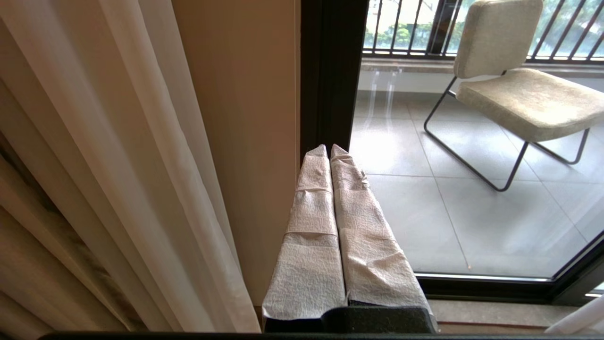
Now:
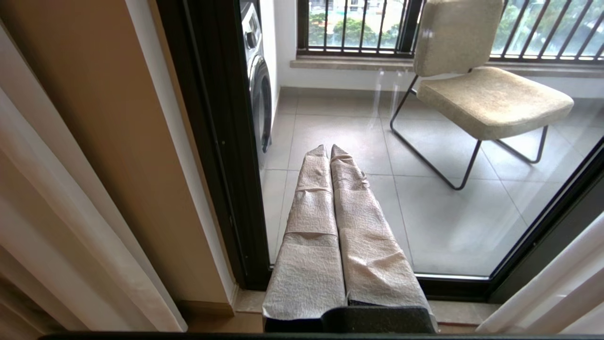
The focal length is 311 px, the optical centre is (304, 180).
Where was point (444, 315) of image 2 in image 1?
[510, 317]
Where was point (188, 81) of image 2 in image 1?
[314, 87]
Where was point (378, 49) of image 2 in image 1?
[409, 51]
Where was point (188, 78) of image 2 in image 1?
[314, 84]
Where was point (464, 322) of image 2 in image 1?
[531, 324]
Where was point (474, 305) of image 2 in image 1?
[538, 307]
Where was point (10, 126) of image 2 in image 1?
[182, 136]
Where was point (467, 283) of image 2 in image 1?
[531, 284]
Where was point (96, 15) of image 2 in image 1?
[264, 22]
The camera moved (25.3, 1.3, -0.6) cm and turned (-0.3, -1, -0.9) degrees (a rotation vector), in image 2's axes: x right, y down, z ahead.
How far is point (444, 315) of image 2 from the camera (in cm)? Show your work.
Match in image 1: (510, 317)
Lens distortion: small
Corrected for the turn = (510, 317) rotated by (0.3, 1, 0.9) degrees = (515, 320)
Shift in x = 515 - 444 = 71 px
Pixels from centre = 515 - 304 = 211 px
Depth = (focal length · move right - pixels from centre · move ahead) / shift = (311 · 25.3 - 211 · (-0.6)) / 71 = (7868.3 - (-126.6)) / 71 = 7994.9 / 71 = 112.6 cm
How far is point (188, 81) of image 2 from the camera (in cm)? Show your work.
Match in image 1: (314, 87)
Lens distortion: small
Corrected for the turn = (314, 87) rotated by (0.3, 1, 0.9) degrees = (321, 85)
Shift in x = 321 - 188 = 133 px
Pixels from centre = 321 - 304 = 17 px
Depth = (focal length · move right - pixels from centre · move ahead) / shift = (311 · 25.3 - 17 · (-0.6)) / 133 = (7868.3 - (-10.2)) / 133 = 7878.5 / 133 = 59.2 cm
